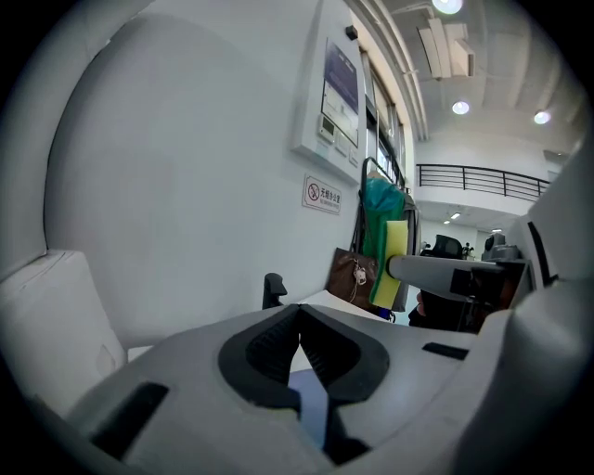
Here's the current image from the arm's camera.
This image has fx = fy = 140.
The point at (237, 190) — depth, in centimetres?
32.4 centimetres.
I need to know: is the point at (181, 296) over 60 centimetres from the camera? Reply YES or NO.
NO.
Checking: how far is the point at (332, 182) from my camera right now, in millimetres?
589 millimetres.
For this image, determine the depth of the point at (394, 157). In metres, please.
2.292 metres.
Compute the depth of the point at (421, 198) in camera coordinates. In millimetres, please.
3815 millimetres.
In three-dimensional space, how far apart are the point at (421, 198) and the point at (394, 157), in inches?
109.0 inches.
